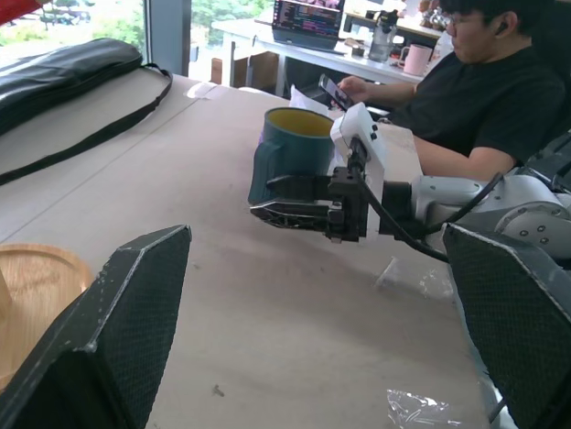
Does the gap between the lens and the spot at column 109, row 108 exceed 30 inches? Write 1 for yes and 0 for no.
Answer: 0
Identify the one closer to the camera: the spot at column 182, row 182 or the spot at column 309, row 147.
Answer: spot at column 309, row 147
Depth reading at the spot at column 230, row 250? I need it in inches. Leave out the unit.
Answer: 12.8
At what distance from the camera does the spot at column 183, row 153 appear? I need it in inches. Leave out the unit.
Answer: 18.1
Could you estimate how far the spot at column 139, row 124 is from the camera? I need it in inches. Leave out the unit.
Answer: 20.1
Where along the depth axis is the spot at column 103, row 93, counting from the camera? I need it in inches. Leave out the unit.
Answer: 21.9
